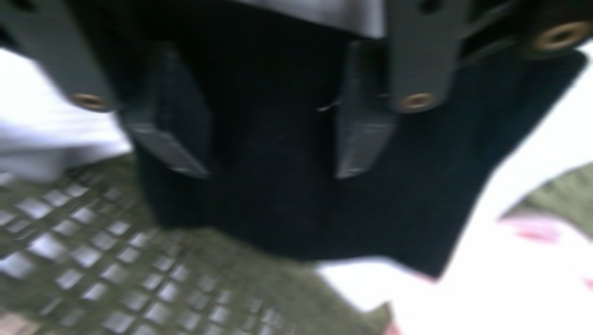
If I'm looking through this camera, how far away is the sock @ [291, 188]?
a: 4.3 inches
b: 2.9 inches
a: 4.3 inches
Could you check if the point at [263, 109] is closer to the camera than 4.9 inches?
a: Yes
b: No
a: Yes
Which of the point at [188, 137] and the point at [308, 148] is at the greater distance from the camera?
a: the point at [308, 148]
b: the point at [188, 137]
a: the point at [308, 148]
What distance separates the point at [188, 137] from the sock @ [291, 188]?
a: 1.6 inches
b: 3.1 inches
a: 1.6 inches
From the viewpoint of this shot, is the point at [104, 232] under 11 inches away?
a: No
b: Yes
b: Yes
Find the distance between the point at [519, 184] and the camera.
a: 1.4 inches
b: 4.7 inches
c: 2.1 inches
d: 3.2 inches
b: 4.7 inches
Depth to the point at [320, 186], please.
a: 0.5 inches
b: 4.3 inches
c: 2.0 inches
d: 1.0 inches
b: 4.3 inches
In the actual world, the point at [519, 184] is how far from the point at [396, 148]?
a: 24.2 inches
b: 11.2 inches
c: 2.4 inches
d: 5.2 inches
c: 2.4 inches
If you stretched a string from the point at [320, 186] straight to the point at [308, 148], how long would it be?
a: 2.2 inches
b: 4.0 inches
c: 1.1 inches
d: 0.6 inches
d: 0.6 inches
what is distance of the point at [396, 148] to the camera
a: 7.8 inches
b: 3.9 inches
b: 3.9 inches
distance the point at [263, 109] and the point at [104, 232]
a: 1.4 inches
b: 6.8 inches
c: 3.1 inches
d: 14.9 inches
c: 3.1 inches
